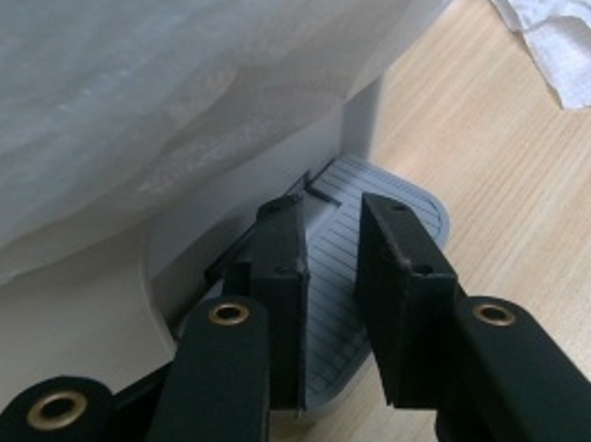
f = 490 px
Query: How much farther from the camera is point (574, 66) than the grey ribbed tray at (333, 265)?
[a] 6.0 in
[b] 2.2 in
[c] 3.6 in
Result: [c] 3.6 in
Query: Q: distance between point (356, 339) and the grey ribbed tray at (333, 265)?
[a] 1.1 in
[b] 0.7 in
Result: [b] 0.7 in
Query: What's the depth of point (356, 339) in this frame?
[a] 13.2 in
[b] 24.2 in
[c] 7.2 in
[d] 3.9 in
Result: [d] 3.9 in
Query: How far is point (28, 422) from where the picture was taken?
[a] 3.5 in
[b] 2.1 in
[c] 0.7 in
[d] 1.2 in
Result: [b] 2.1 in
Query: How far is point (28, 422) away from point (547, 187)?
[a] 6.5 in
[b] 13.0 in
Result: [a] 6.5 in
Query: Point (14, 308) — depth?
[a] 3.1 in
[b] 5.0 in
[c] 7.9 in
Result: [a] 3.1 in
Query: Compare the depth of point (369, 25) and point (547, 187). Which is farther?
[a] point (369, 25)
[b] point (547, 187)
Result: [b] point (547, 187)
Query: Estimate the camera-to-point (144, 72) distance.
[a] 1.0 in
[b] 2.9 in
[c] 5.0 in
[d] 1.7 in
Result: [d] 1.7 in
